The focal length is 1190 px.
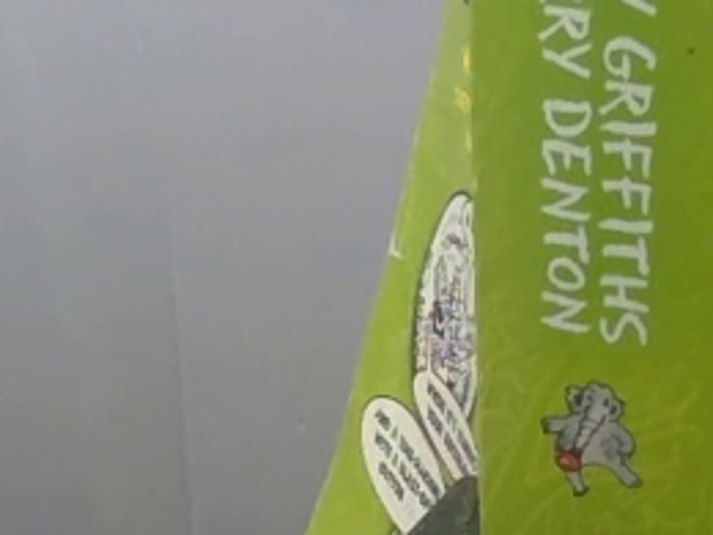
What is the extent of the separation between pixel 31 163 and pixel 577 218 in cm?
39.0

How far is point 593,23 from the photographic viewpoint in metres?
0.09

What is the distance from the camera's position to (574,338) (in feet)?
0.33

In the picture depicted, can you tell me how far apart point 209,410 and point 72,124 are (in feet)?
0.41

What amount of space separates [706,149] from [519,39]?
0.66 inches

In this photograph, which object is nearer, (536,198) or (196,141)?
(536,198)

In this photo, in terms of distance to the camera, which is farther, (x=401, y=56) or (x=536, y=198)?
(x=401, y=56)

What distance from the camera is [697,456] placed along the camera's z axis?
0.322 feet

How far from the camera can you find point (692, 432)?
9.8 centimetres

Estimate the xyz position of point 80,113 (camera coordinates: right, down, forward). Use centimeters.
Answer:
(-9.3, -5.3, 45.3)

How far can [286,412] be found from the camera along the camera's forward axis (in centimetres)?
50.2

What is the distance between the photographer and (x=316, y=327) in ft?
1.58

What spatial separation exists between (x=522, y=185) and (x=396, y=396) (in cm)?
10.0

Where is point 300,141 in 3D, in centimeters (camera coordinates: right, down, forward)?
(-1.8, -4.5, 44.8)

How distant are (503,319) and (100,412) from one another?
428mm

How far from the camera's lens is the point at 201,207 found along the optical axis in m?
0.46

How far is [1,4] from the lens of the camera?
43.8cm

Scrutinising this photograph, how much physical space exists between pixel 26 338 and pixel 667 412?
0.43 meters

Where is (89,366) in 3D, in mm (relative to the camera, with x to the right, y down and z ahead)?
(-102, 40, 501)

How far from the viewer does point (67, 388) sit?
1.662 feet
